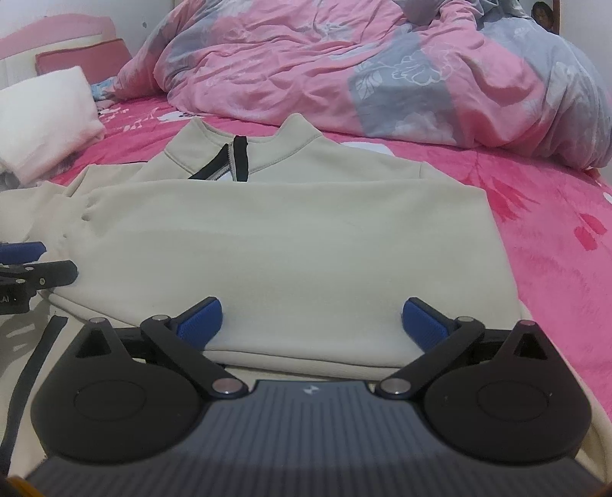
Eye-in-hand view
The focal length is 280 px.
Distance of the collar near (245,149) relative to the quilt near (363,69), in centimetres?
The quilt near (363,69) and the collar near (245,149) are 24.3 centimetres apart.
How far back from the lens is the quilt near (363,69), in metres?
Along the camera's viewing axis, the quilt near (363,69) is 0.390 metres out.
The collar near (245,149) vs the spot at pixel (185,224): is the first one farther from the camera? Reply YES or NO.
YES
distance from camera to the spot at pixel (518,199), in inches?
The distance from the camera to the spot at pixel (518,199) is 10.4 inches.
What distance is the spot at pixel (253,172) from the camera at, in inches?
In this image, the depth of the spot at pixel (253,172) is roughly 11.5 inches.
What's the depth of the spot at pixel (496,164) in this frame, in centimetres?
From where the picture was taken, the spot at pixel (496,164) is about 34.2 centimetres away.
